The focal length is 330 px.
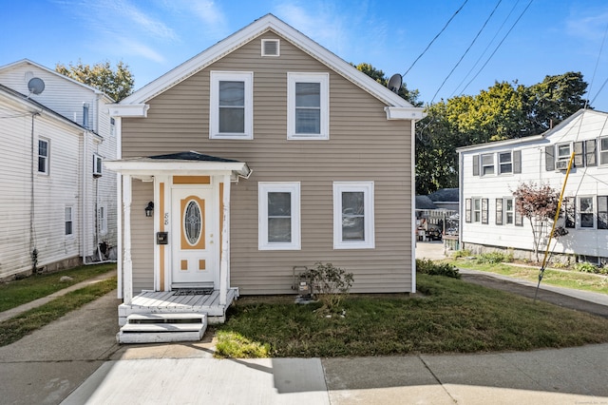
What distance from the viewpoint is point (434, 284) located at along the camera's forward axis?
29.7 feet

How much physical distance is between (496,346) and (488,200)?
1449cm

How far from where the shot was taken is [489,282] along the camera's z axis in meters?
11.4

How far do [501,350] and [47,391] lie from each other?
6351 millimetres

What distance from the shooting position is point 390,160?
25.8 ft

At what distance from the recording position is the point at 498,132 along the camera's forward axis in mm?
34031

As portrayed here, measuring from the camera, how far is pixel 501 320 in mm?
6164

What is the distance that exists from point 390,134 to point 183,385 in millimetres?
6557

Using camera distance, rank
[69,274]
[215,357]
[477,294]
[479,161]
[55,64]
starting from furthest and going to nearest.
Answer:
[55,64] → [479,161] → [69,274] → [477,294] → [215,357]

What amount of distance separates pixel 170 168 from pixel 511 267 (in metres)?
14.9

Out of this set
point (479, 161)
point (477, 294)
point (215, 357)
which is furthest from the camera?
point (479, 161)

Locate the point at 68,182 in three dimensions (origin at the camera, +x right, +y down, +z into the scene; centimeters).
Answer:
(-984, -86, 1362)

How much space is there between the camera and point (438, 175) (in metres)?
38.7

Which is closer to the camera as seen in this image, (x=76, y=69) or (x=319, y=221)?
(x=319, y=221)

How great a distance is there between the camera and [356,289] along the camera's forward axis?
25.5 feet

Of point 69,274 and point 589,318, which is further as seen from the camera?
point 69,274

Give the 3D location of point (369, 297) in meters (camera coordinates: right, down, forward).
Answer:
(1.54, 2.24, 7.71)

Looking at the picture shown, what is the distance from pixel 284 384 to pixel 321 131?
5508 millimetres

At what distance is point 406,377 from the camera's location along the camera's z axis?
4266mm

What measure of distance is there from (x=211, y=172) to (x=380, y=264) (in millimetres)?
4438

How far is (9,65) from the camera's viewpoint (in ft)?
44.9

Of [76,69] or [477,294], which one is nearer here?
[477,294]

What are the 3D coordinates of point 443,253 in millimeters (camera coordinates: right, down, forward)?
(8514, 3109, 19906)
